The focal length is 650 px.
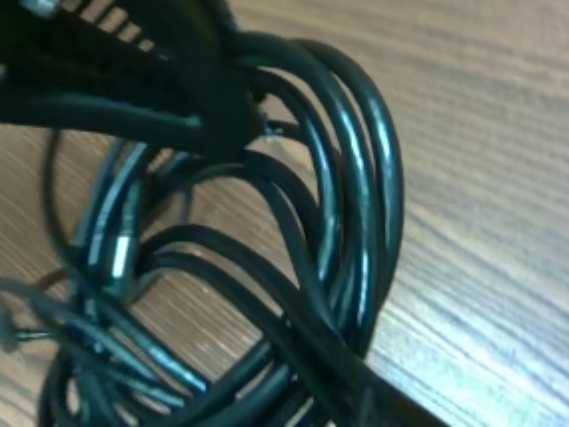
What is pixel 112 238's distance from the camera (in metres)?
0.162

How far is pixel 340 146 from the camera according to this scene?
13.9cm

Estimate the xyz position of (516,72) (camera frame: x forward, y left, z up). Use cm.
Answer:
(37.0, -11.9, 7.5)

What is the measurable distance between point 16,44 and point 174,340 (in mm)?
225

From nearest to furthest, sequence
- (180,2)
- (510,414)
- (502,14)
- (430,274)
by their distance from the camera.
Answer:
(180,2)
(510,414)
(430,274)
(502,14)

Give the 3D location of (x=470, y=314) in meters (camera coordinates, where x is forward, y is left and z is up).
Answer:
(0.322, -0.082, -0.045)

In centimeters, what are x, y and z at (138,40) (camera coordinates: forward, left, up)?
(14.3, 3.3, 3.9)

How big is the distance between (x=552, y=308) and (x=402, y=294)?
0.063m

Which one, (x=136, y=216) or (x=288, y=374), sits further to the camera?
(x=136, y=216)

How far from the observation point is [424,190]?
0.347 metres

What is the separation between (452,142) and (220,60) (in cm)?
24.1

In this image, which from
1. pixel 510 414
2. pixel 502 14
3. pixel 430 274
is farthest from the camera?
pixel 502 14

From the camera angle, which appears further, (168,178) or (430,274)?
(430,274)

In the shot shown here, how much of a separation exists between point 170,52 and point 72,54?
2.3cm

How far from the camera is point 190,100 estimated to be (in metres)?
0.146

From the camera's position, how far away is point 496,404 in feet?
1.004

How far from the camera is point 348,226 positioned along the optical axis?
0.139 meters

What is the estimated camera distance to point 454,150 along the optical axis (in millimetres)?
355

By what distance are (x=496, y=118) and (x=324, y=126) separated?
0.795ft

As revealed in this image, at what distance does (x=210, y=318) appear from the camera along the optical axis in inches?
12.90

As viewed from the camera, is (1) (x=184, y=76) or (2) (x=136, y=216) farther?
(2) (x=136, y=216)

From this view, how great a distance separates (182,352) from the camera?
0.322 m

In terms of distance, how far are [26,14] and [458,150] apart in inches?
10.88
